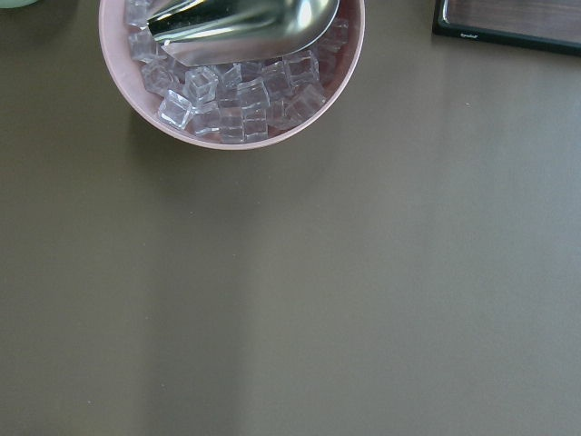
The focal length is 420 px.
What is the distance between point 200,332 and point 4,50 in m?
0.334

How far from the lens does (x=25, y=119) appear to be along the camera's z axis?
1.325 feet

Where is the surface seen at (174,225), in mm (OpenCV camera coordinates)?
(-111, 9, 398)

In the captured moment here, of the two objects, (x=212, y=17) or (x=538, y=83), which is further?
(x=538, y=83)

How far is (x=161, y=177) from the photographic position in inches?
15.76

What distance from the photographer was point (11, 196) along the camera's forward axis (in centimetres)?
40.0

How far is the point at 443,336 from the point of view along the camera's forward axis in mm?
392

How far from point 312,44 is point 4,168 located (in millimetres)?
313

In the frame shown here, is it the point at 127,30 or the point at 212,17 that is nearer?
the point at 212,17

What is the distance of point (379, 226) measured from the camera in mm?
397

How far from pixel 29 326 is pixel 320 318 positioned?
0.900 feet

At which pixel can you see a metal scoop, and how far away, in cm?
(245, 24), 30.9 cm

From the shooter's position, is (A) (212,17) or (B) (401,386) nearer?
(A) (212,17)

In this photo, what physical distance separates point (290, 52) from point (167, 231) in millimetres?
197

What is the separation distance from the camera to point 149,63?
345mm

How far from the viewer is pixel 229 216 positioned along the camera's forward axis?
39.8cm

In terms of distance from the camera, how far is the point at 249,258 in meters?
0.396

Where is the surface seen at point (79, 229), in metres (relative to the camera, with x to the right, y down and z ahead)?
(-0.201, 0.012, 0.398)
